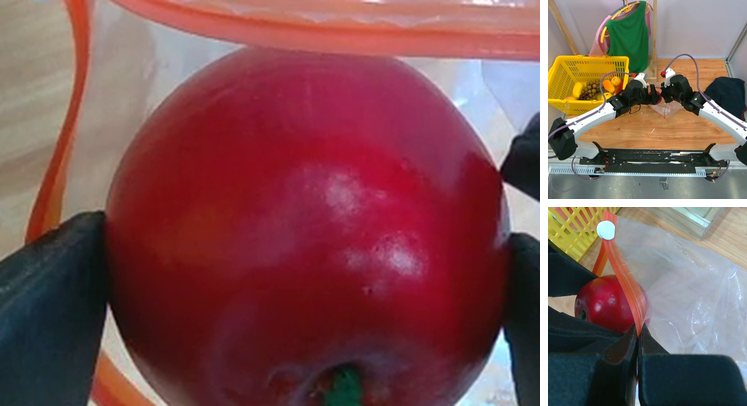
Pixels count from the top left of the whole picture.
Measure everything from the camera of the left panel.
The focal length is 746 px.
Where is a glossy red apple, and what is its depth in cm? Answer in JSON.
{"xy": [301, 250], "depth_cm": 11.0}
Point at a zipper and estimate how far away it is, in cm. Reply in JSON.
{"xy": [358, 6], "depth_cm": 12.5}
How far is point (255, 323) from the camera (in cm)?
11.2
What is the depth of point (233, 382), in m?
0.117
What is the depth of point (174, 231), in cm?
11.6
